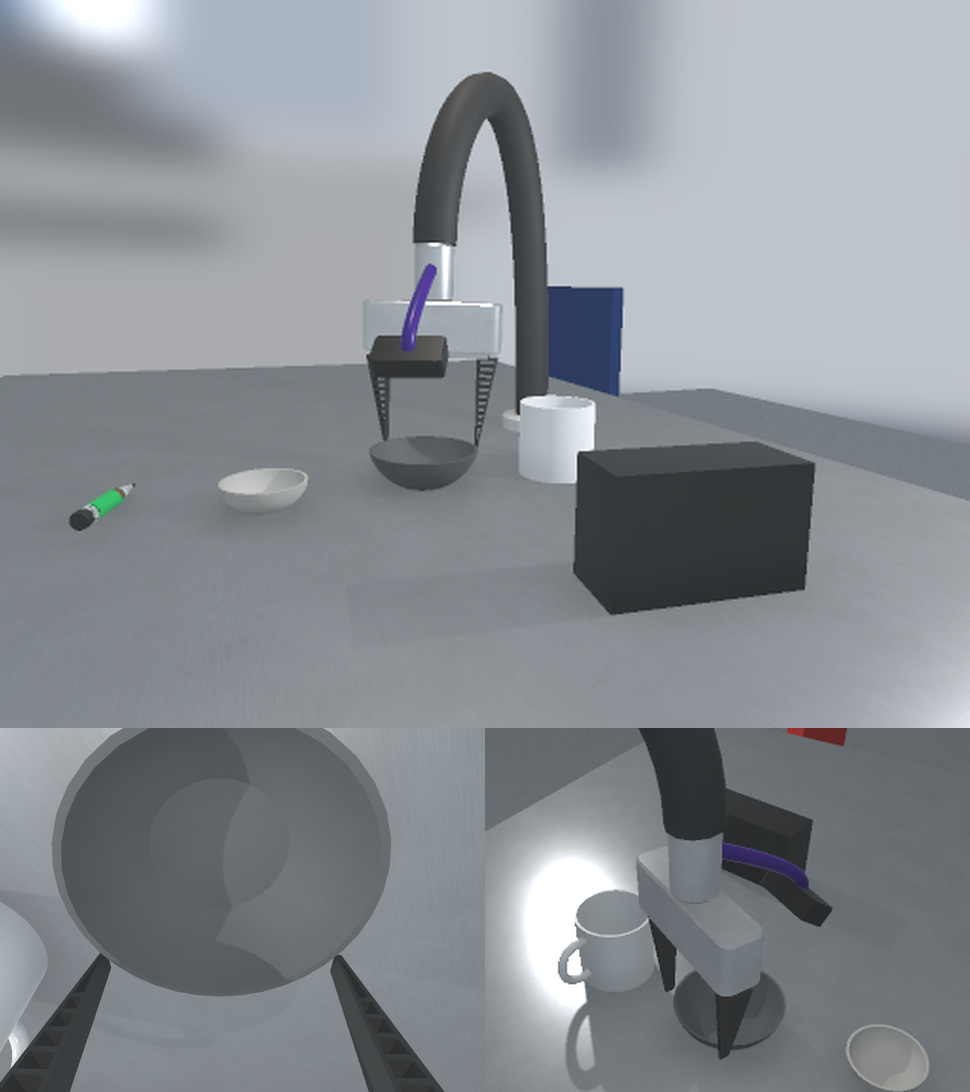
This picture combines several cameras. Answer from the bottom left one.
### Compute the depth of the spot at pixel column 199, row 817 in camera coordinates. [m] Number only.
0.133

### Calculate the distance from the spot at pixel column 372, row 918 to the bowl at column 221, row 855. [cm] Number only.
8.9

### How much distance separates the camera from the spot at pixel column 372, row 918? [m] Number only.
0.177

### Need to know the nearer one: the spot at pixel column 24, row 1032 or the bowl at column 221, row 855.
bowl at column 221, row 855

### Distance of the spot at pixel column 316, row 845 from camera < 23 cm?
yes

